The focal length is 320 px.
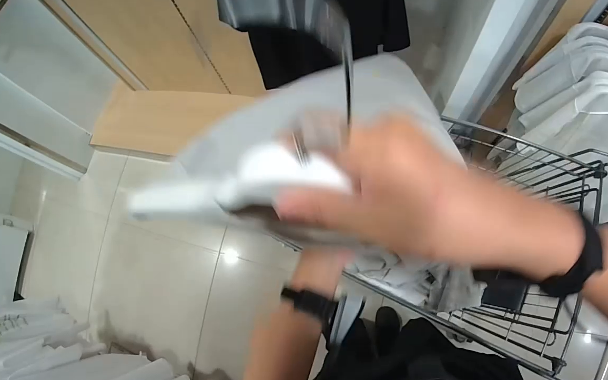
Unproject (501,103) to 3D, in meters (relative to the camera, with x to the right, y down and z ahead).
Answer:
(0.769, -0.372, 1.083)

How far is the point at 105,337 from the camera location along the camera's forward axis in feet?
5.037

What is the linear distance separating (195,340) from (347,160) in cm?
160.4

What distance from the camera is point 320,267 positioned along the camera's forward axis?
40.6cm

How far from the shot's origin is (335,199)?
16.2cm

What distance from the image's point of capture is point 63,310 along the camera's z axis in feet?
3.874

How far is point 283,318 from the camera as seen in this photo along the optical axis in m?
0.378

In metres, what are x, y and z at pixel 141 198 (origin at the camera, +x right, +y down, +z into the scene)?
(-0.986, 0.026, 1.790)

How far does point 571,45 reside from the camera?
567 millimetres

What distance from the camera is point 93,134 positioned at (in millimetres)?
1818

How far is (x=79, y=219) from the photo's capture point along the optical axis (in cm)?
181.2

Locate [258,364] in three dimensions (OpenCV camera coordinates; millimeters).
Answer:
(-58, 206, 344)

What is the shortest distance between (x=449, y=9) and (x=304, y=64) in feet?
1.696

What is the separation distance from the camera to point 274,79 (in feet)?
3.598
